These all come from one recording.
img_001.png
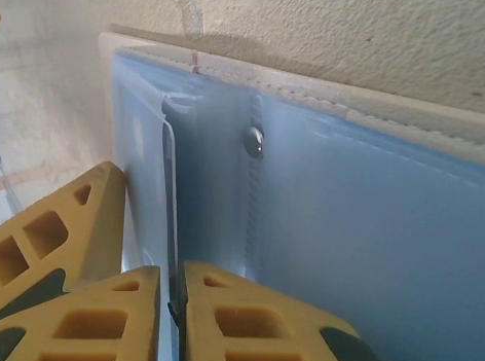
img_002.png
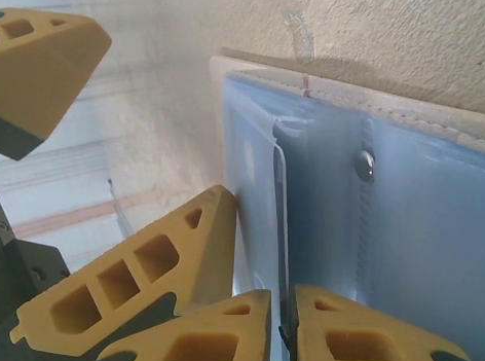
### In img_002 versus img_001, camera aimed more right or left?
Left.

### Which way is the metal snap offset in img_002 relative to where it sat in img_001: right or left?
Right.

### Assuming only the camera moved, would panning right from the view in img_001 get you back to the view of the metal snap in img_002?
No.

